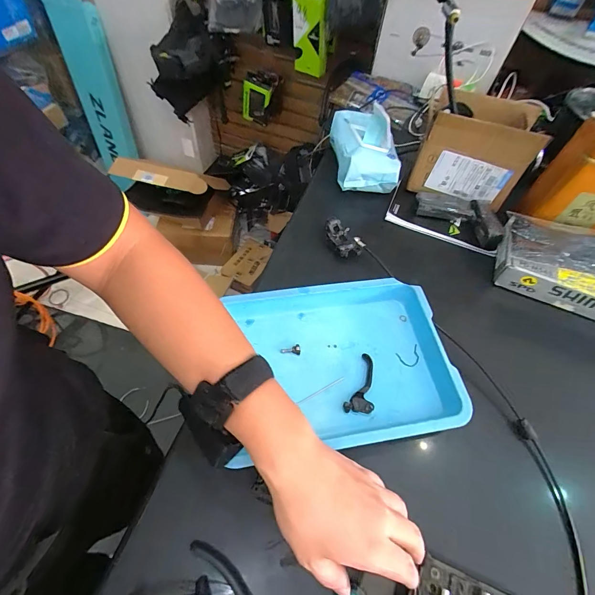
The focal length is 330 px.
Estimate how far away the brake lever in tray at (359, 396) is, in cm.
44.9
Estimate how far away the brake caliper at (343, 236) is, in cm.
56.6
